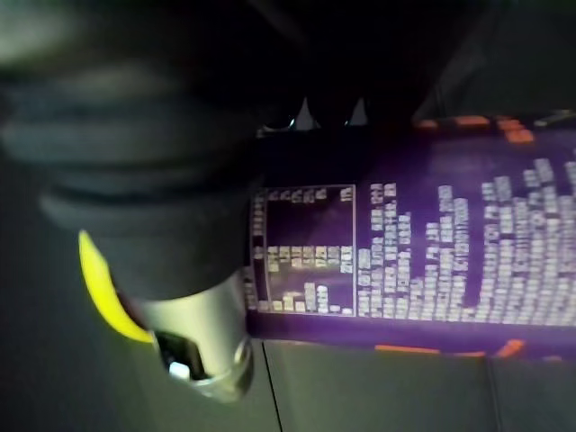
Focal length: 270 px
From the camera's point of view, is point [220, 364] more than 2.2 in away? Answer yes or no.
Yes
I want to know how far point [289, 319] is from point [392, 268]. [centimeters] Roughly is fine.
3 cm
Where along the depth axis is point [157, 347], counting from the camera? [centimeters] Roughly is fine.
8 cm
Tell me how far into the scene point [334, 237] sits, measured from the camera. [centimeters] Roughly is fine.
7 cm
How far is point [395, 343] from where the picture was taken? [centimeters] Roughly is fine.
8 cm
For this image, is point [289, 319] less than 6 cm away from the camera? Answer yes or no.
No
